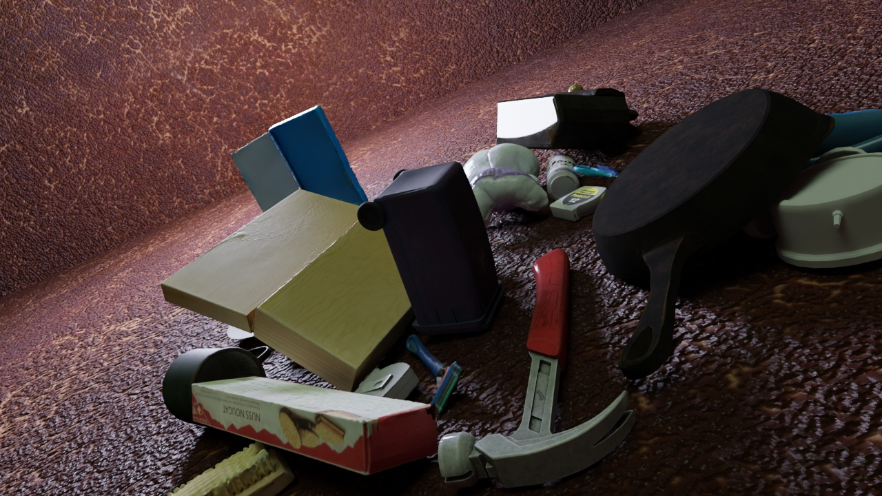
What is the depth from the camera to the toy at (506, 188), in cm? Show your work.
Edge pixels: (507, 143), (526, 210)
True size parallel to the image plane ≈ 10.2 cm
Size in the image = √((526 − 507)² + (210 − 143)²) = 70 px
Focal length ≈ 630 px
Depth = focal length × true size ÷ size in the image = 630 × 10.2 ÷ 70 = 91.8 cm
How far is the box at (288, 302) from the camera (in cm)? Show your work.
Edge pixels: (220, 241), (402, 333)
True size parallel to the image plane ≈ 23.7 cm
Size in the image = √((402 − 220)² + (333 − 241)²) = 204 px
Depth = focal length × true size ÷ size in the image = 630 × 23.7 ÷ 204 = 73.2 cm
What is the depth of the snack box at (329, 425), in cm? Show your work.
Edge pixels: (192, 405), (437, 446)
True size parallel to the image plane ≈ 21.5 cm
Size in the image = √((437 − 192)² + (446 − 405)²) = 248 px
Depth = focal length × true size ÷ size in the image = 630 × 21.5 ÷ 248 = 54.6 cm
